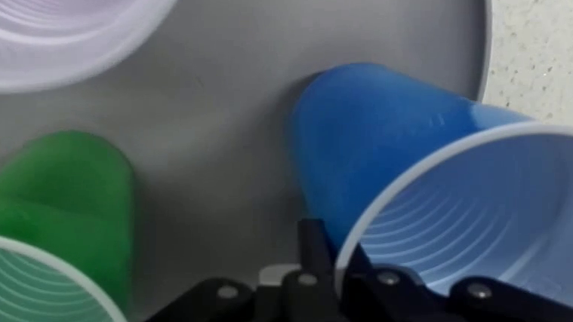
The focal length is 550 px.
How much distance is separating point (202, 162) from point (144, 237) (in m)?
0.051

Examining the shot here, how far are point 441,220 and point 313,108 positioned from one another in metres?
0.067

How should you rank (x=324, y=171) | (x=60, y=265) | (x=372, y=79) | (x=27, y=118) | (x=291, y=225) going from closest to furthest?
(x=60, y=265) < (x=324, y=171) < (x=372, y=79) < (x=27, y=118) < (x=291, y=225)

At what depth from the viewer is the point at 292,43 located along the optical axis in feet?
0.820

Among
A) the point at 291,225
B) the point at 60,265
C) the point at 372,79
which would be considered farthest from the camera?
the point at 291,225

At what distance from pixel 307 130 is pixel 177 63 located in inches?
2.76

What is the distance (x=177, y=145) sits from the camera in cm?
26.0

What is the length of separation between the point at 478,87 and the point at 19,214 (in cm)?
19.9

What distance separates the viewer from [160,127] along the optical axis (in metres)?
0.256

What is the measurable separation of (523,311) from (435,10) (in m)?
0.165

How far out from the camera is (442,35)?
0.256 metres

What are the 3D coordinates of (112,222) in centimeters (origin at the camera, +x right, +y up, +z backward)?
(-6.3, -2.2, -19.2)

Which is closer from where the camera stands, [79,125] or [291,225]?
[79,125]

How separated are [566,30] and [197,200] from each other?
0.187 m

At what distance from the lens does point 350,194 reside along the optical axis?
0.505 ft

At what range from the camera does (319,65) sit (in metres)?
0.256

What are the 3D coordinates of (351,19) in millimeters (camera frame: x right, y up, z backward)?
(27, 61, -250)

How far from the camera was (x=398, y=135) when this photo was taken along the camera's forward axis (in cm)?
15.6

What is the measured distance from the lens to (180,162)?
26.4 centimetres

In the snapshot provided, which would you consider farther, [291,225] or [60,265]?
[291,225]

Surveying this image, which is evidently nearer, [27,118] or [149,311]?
[27,118]

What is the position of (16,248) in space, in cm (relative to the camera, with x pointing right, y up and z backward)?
(-7.1, -2.3, -13.7)

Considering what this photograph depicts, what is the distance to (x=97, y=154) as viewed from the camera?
23.1 centimetres
